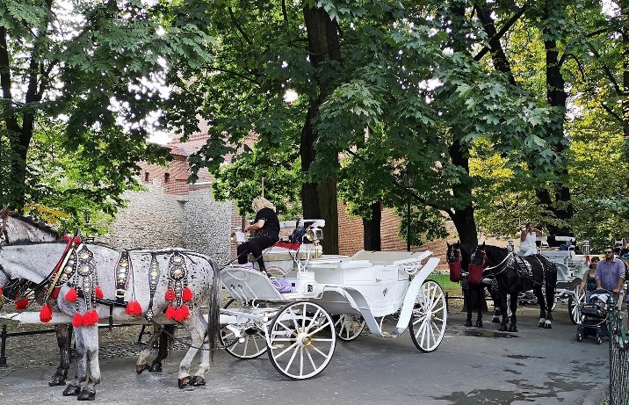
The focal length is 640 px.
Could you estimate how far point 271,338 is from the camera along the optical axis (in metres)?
8.48

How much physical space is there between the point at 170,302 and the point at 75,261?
1.26 meters

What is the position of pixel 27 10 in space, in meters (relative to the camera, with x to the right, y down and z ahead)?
(-3.78, -2.53, 8.40)

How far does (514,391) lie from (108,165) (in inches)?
438

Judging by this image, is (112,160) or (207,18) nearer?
(207,18)

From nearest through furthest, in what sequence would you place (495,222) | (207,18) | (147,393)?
(147,393)
(207,18)
(495,222)

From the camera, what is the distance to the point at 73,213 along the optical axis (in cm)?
1678

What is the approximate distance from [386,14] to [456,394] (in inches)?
261

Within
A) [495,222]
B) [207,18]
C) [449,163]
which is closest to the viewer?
[207,18]

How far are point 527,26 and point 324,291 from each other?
35.9 ft

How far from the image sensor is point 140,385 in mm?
8336

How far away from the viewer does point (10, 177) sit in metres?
13.3

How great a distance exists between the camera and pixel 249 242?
9652mm

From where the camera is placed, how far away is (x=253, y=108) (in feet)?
45.0

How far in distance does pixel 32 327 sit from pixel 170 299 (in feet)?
26.6

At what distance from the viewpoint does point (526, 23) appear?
17288 millimetres

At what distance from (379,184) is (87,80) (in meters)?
8.71

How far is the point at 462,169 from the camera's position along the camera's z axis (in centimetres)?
1607

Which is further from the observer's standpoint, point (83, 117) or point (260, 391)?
point (83, 117)

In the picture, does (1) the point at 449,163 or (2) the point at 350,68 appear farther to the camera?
(1) the point at 449,163

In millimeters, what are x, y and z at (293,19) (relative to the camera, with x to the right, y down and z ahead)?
(-561, -4961, 17315)

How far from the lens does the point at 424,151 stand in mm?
12307

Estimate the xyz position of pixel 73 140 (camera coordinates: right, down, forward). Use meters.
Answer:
(-5.04, -1.30, 13.31)
